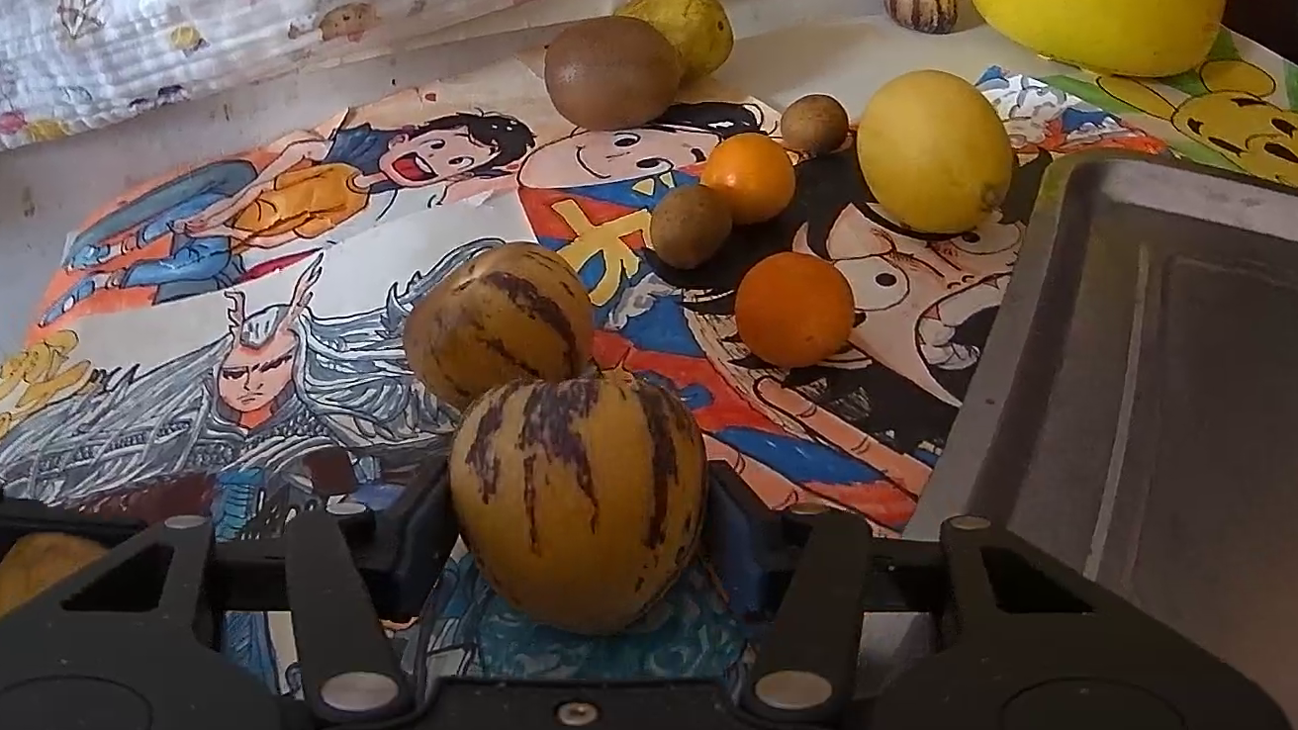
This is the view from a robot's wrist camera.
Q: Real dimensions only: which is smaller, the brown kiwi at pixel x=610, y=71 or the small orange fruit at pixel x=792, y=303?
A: small orange fruit
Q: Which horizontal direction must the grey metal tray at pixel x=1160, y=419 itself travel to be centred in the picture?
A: left
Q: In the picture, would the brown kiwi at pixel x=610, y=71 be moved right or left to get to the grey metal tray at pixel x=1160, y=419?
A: right
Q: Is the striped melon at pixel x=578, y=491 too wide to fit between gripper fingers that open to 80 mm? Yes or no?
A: no
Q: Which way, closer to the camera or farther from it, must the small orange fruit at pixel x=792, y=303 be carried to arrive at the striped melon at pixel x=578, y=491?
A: closer
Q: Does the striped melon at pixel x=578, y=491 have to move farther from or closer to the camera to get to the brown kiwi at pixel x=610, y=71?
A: farther
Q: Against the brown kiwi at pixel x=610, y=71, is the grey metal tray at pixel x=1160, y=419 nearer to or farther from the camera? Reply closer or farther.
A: closer
